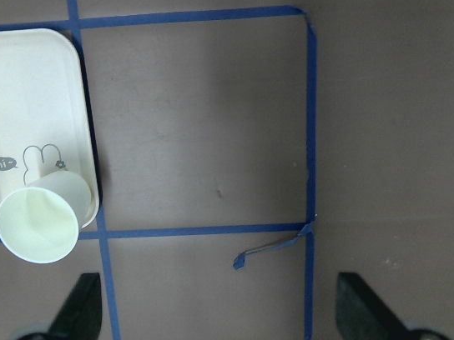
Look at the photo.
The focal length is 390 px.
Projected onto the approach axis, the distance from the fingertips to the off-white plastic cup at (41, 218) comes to 10.2 in.
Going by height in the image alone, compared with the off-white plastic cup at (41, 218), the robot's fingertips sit lower.
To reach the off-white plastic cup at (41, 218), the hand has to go left.
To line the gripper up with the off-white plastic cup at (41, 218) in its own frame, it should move 7.1 in to the left and 2.3 in down.
